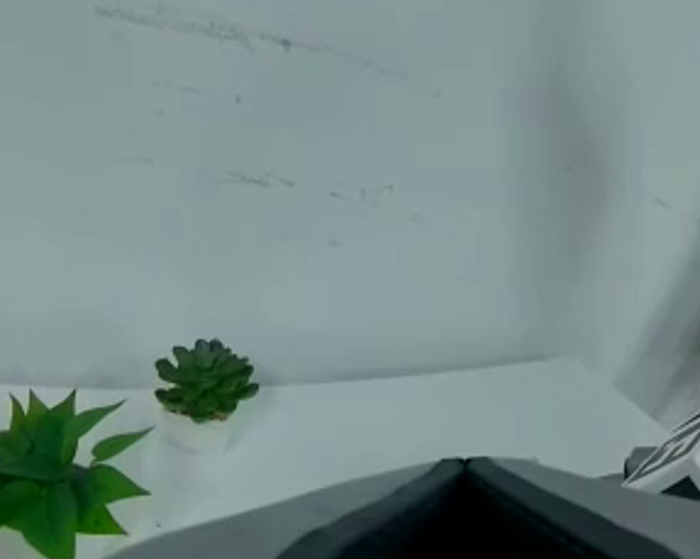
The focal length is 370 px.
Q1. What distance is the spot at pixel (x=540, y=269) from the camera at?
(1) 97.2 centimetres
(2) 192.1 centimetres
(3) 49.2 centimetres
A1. (3)

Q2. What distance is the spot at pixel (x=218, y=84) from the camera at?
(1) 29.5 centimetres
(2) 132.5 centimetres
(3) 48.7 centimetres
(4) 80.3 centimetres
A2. (1)

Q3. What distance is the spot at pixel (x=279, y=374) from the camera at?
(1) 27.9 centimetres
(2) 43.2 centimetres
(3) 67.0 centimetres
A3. (2)

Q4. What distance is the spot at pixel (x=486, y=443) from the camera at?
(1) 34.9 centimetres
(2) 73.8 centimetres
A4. (1)

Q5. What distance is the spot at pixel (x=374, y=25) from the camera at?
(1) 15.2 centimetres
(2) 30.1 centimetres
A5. (2)

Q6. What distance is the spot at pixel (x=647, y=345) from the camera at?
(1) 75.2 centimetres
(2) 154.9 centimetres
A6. (1)

